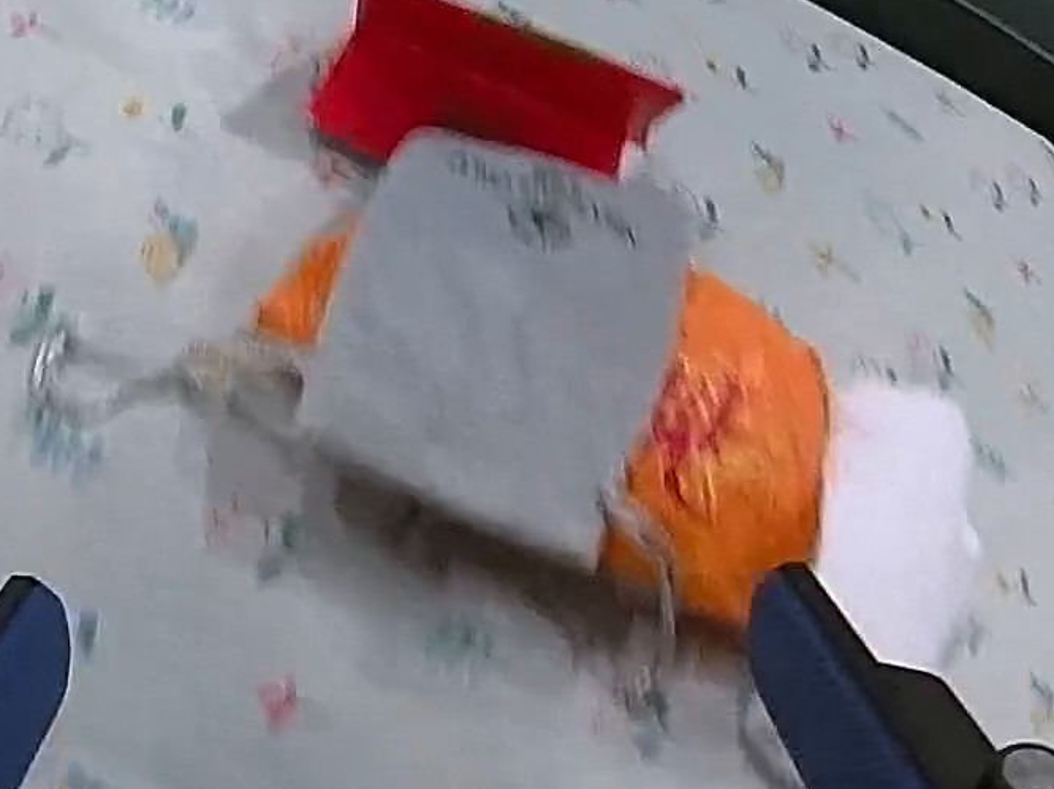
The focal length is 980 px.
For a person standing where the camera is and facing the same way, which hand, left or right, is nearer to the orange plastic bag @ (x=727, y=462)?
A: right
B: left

A

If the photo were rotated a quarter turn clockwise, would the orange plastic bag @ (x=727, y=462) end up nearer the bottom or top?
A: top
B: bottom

B

